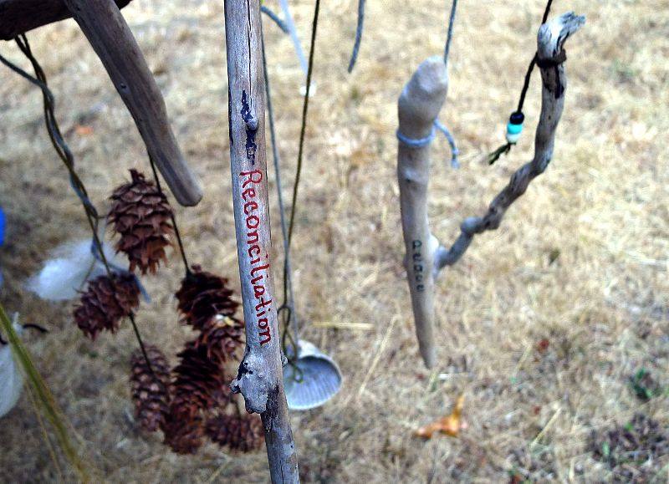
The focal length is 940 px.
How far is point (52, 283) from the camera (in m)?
0.698
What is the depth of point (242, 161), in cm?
46.6
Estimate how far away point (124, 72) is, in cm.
51.7
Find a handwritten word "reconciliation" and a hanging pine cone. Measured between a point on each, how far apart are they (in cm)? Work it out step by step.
Handwritten word "reconciliation": at (256, 253), depth ≈ 46.4 cm
Hanging pine cone: at (141, 222), depth ≈ 55.6 cm
Offset across the image ≈ 7.7 cm
Depth offset = 55.6 - 46.4 = 9.2 cm
Total distance = sqrt(offset across the image^2 + depth offset^2) = sqrt(7.7^2 + 9.2^2) = 12.0 cm
